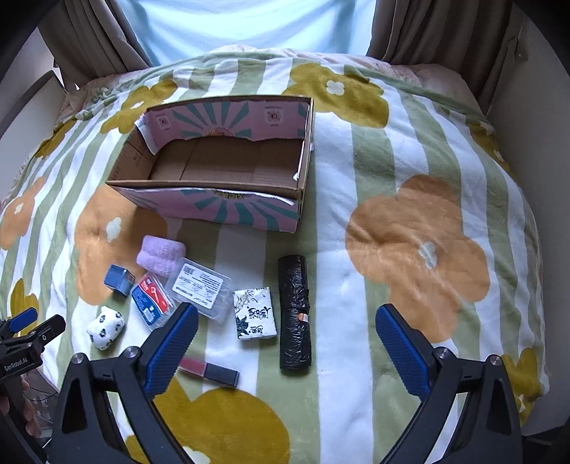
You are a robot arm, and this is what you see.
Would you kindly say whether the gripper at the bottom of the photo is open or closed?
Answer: It is open.
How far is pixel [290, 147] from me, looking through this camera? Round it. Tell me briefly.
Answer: From the lens, pixel [290, 147] is about 0.35 m away.
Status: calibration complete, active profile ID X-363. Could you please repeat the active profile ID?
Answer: X-363
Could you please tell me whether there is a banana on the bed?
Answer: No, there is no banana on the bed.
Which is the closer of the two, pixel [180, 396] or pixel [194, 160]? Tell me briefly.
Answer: Depth-wise, of pixel [180, 396] and pixel [194, 160], the nearer is pixel [180, 396].
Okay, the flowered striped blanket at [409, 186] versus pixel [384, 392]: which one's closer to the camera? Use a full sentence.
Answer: Between the flowered striped blanket at [409, 186] and pixel [384, 392], the one that comes first in depth is pixel [384, 392].
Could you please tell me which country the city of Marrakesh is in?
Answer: Marrakesh is in Morocco.
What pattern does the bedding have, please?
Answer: Large flowers and stripes
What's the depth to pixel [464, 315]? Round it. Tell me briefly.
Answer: From the lens, pixel [464, 315] is about 0.24 m away.
